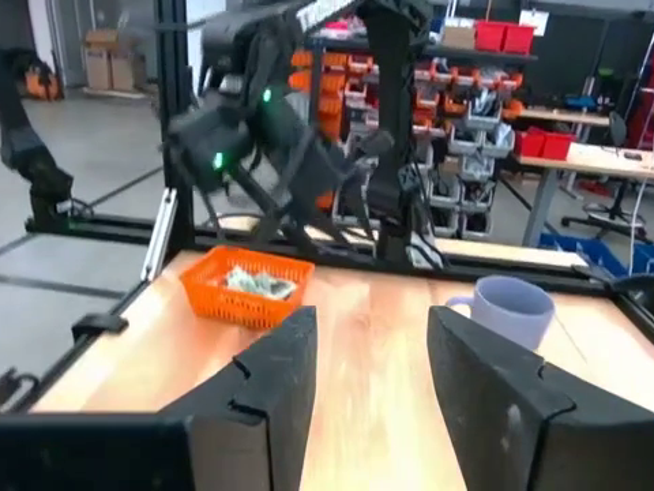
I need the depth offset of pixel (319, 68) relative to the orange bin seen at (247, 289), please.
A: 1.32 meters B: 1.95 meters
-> B
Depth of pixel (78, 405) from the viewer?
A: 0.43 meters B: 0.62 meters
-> A
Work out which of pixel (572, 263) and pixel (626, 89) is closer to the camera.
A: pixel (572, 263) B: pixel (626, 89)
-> A
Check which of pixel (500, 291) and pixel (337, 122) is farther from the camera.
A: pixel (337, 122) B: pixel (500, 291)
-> A
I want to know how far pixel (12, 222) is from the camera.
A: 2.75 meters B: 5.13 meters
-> A
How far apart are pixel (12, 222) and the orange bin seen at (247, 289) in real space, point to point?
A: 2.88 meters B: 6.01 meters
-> A
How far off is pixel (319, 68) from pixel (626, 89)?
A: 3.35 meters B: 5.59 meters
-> A
